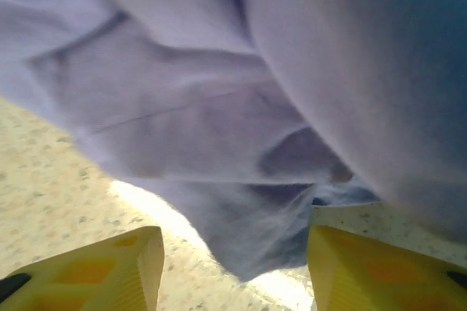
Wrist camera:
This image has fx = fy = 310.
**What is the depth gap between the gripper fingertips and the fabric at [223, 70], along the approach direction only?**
1.1 cm

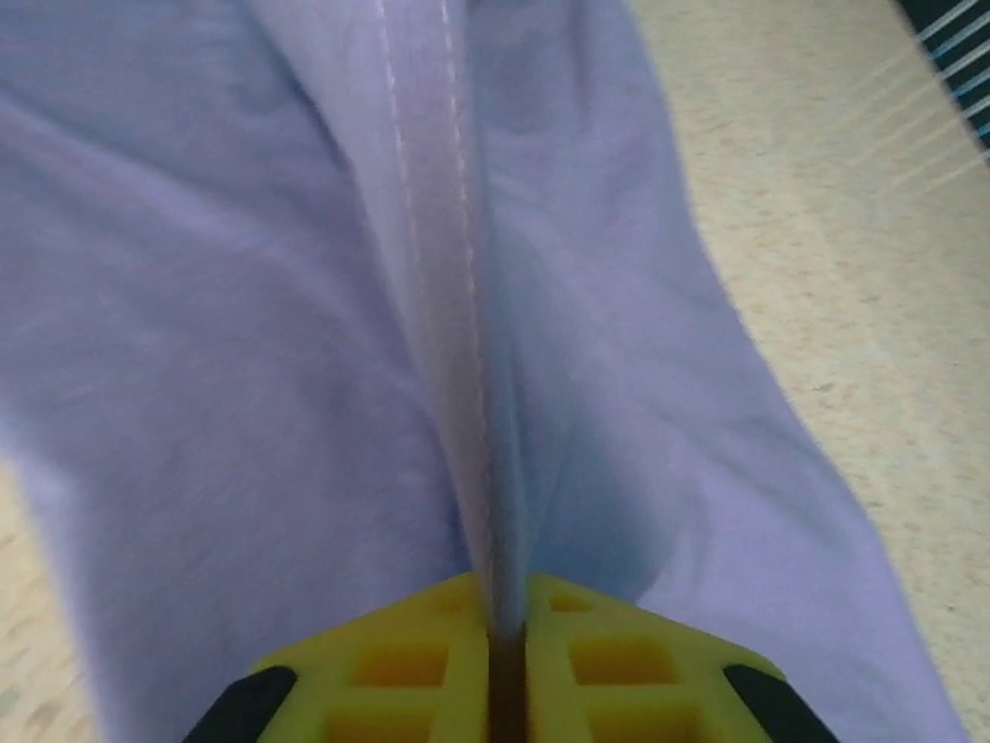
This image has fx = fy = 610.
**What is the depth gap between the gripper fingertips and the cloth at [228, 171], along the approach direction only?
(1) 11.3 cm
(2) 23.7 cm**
1

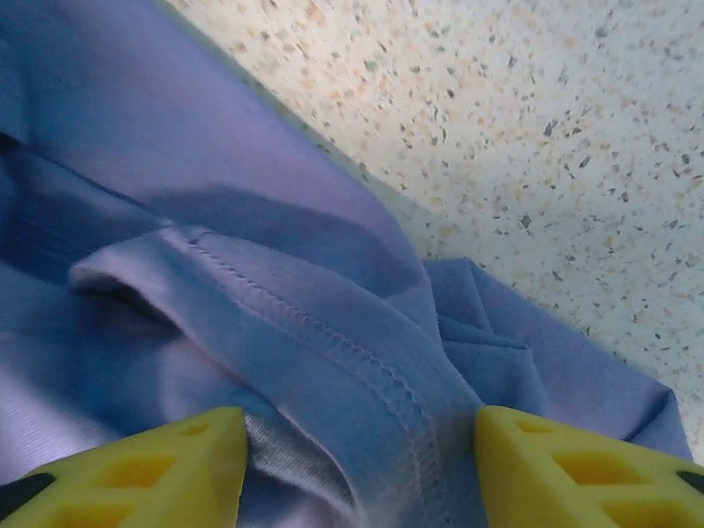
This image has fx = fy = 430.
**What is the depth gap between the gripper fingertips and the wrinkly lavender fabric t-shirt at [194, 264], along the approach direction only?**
2.2 cm

